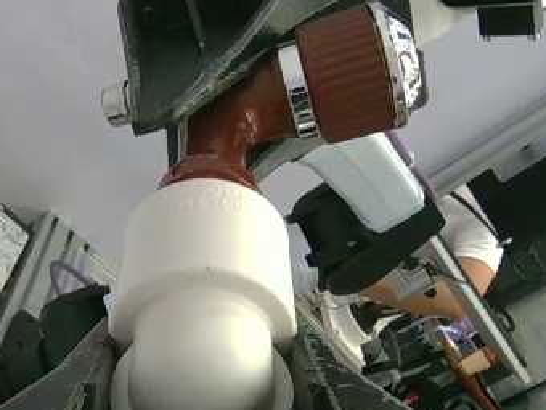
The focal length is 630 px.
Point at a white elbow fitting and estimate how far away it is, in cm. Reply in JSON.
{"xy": [203, 306], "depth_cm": 11.2}
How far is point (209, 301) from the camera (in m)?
0.113
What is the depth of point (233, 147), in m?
0.180
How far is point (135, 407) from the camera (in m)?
0.109
